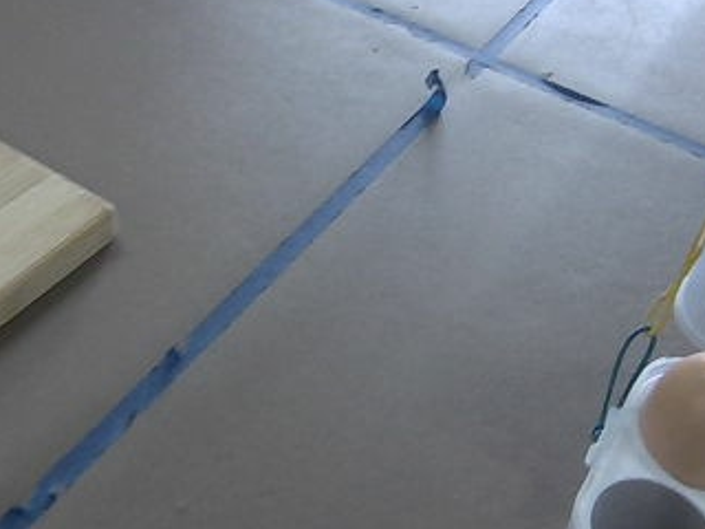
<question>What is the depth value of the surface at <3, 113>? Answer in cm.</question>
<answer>50.1cm</answer>
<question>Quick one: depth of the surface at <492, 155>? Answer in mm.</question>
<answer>515mm</answer>
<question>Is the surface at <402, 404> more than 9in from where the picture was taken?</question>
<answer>yes</answer>
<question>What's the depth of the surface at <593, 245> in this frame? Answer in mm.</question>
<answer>472mm</answer>
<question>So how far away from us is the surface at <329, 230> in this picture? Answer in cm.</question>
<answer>46.3cm</answer>
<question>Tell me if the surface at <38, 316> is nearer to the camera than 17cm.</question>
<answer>no</answer>
